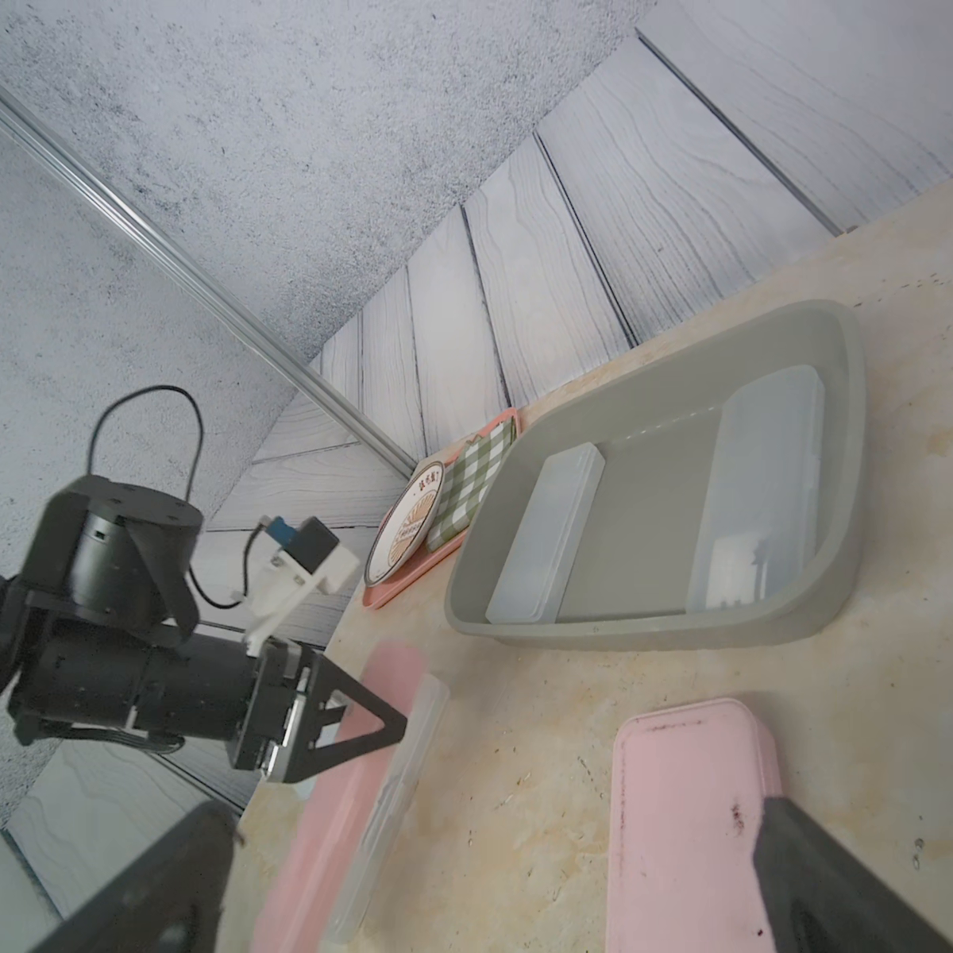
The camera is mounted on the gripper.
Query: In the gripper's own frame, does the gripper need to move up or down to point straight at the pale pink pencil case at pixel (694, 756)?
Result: The gripper should go down.
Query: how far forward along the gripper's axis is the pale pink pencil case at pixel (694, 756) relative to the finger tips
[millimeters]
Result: 138 millimeters more.
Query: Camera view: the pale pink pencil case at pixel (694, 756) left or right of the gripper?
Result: Right.
